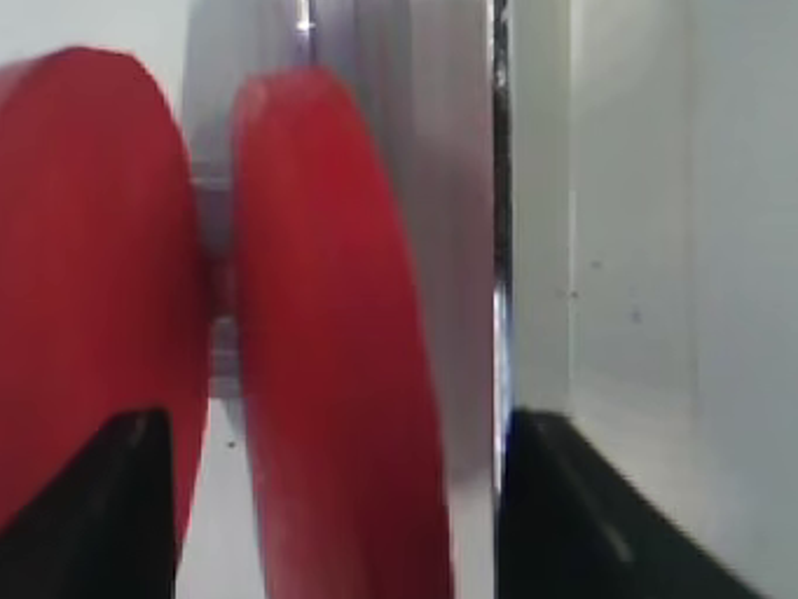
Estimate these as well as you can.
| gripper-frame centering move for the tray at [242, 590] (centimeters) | left by 1; down by 7 |
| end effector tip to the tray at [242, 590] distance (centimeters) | 9 |
